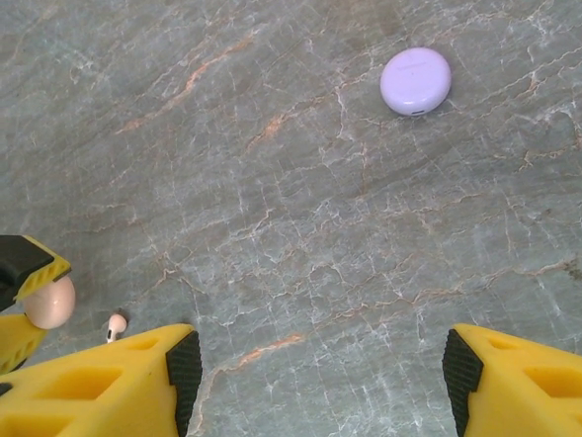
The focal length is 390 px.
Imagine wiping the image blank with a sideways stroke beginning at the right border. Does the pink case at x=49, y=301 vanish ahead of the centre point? no
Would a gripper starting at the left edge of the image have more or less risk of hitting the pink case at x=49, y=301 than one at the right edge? more
